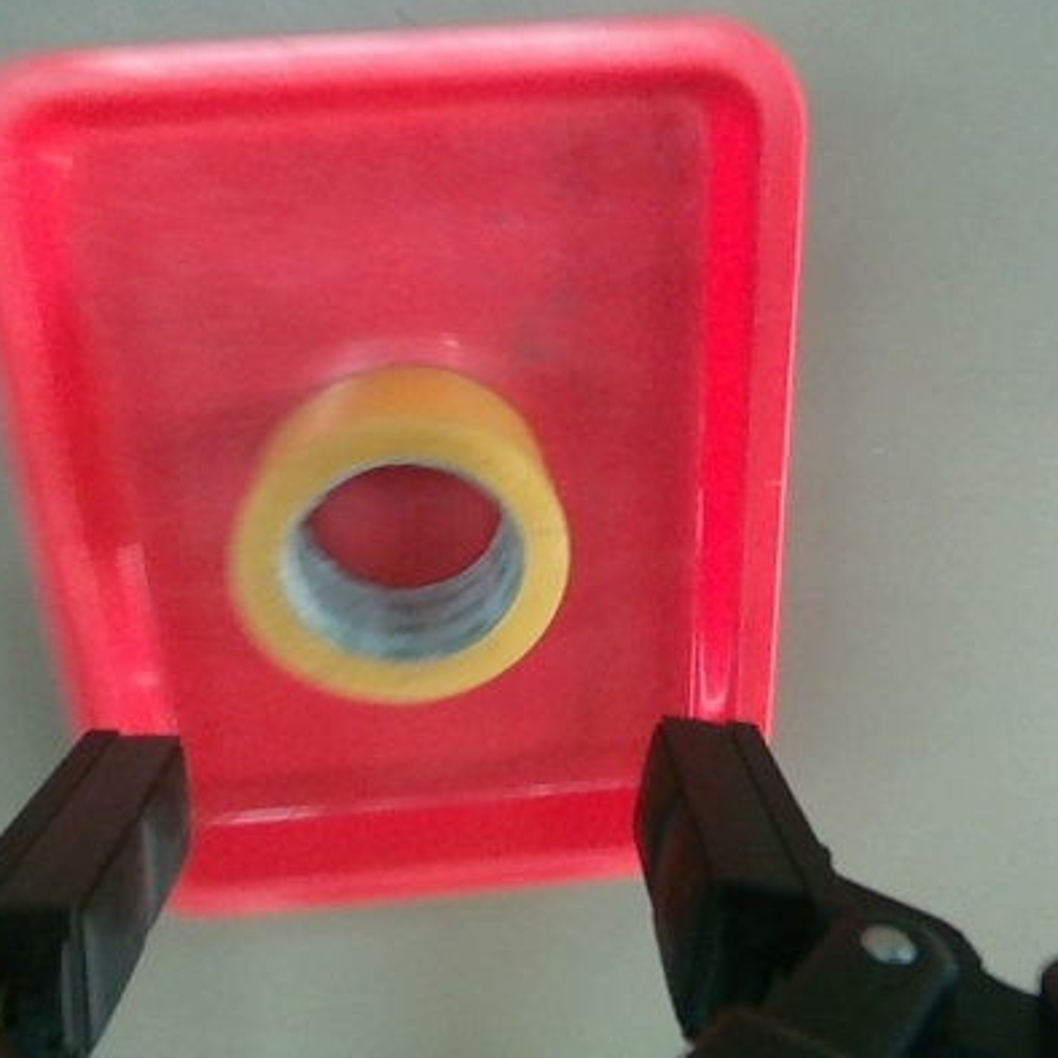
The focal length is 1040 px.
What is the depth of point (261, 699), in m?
0.422
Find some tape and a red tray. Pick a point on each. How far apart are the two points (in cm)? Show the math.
Tape: at (358, 640), depth ≈ 37.1 cm
Red tray: at (549, 210), depth ≈ 35.9 cm
Gap in the image plane ≈ 16.5 cm
Depth gap = 37.1 - 35.9 = 1.2 cm
Distance = sqrt(gap in the image plane^2 + depth gap^2) = sqrt(16.5^2 + 1.2^2) = 16.5 cm
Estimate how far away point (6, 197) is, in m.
0.321
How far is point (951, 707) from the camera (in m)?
0.451
